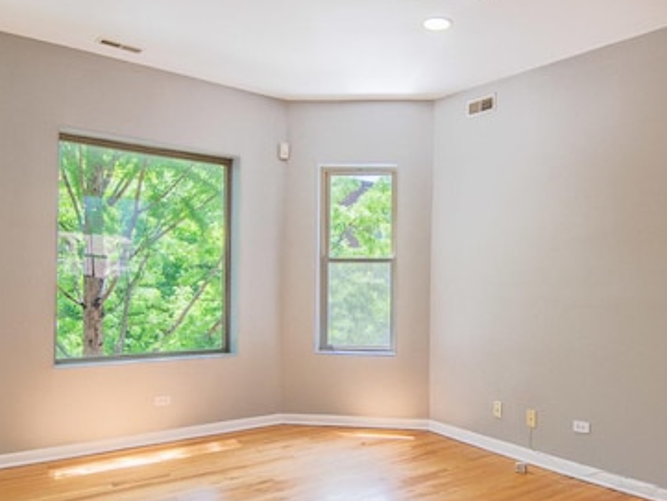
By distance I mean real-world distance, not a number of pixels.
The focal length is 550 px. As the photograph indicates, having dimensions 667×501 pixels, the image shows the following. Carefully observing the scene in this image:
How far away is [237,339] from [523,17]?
327 cm

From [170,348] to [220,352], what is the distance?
41 centimetres

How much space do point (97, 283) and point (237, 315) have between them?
3.56 ft

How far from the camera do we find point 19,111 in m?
4.04

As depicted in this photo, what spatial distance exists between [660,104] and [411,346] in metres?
2.67

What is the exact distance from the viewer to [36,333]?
4031mm

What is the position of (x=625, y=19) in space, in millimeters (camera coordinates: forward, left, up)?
(3125, -1709, 1345)

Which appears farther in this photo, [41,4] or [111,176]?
[111,176]

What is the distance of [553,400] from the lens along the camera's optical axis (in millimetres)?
3666

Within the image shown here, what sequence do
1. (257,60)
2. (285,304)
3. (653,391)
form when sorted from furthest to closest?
(285,304), (257,60), (653,391)

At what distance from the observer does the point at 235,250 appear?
4.88 m

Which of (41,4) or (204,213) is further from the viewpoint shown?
(204,213)

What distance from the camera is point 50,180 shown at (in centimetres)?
414

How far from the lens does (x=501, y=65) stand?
3.98 m

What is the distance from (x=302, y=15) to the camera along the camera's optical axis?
11.1 ft

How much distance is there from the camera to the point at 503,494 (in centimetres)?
320

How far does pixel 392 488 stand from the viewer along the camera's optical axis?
10.9 feet

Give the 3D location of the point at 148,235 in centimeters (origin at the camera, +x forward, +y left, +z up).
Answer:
(461, 144, 10)

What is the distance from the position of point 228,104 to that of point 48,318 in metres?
2.14

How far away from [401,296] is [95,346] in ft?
8.00

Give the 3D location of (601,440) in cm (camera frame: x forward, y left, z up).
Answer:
(335, -174, -124)

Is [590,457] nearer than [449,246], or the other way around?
[590,457]

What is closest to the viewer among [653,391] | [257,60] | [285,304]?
[653,391]
